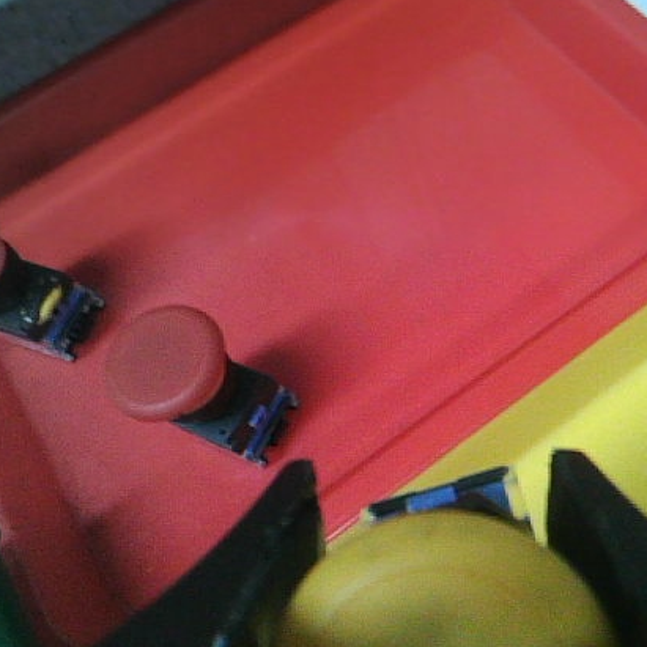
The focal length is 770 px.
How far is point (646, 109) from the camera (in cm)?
33.8
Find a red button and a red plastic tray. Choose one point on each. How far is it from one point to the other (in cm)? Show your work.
Red button: pixel (166, 370), depth ≈ 23.9 cm
Red plastic tray: pixel (430, 188), depth ≈ 34.4 cm
Difference in the image plane ≈ 10.9 cm
Depth difference = 34.4 - 23.9 = 10.5 cm
Distance = sqrt(difference in the image plane^2 + depth difference^2) = sqrt(10.9^2 + 10.5^2) = 15.1 cm
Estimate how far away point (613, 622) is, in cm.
8.1
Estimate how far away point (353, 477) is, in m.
0.264
